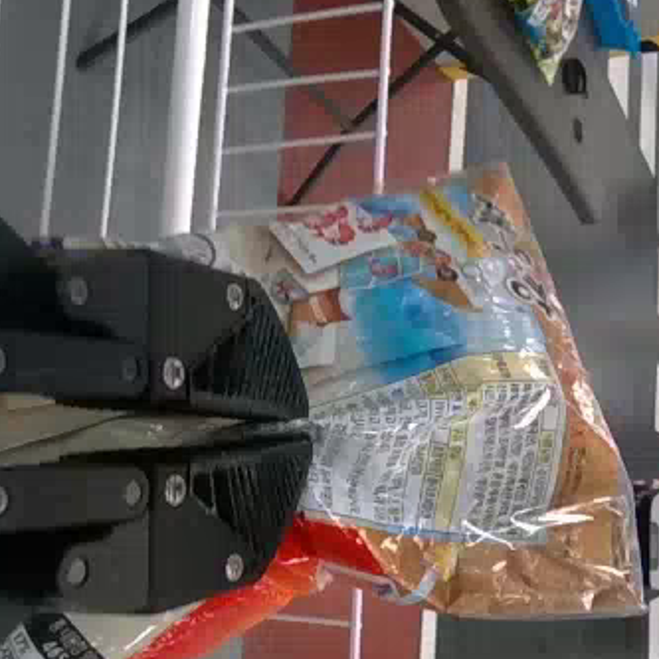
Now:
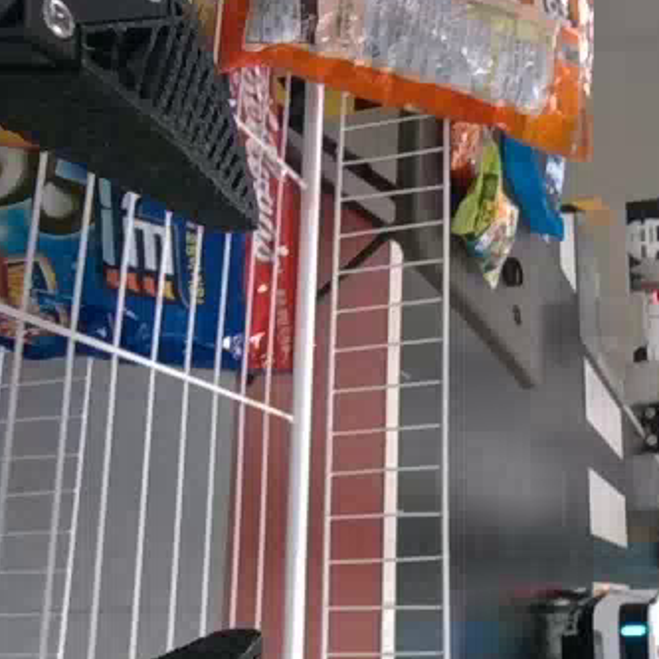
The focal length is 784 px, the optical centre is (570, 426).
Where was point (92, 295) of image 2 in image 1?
out of view
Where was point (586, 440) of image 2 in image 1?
[657, 336]
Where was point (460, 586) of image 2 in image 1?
hidden
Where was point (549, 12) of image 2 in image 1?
out of view
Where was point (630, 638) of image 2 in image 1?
out of view
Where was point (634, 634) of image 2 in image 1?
out of view
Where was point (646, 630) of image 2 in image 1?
out of view
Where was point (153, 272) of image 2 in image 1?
out of view
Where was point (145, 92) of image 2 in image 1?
on the gripper
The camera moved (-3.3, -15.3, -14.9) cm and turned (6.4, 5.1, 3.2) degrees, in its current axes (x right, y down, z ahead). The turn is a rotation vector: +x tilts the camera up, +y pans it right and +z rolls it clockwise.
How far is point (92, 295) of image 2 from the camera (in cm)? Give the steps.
In image 1: out of view, so can't triangulate
Depth ≈ 42.7 cm
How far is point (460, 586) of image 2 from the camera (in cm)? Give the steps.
In image 1: hidden, so can't triangulate
Depth ≈ 340.7 cm
